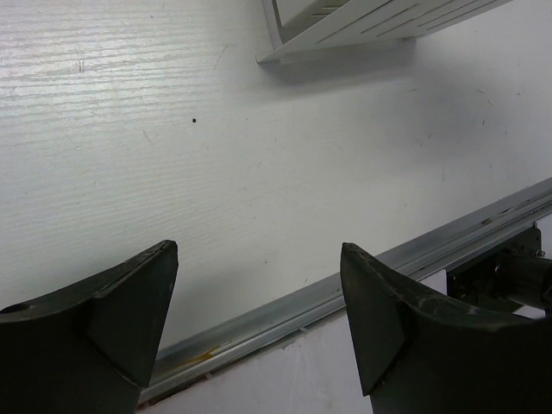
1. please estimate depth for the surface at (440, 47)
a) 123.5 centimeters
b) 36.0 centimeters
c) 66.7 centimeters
b)
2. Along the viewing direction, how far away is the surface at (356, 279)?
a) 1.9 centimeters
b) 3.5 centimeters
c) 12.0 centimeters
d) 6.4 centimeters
c)
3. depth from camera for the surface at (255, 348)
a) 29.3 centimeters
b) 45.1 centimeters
a)
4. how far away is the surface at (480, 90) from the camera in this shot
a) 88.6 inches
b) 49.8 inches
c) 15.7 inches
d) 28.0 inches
c)
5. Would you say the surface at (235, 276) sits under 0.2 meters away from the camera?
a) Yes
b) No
b)
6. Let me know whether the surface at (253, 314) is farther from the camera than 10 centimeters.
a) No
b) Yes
b)
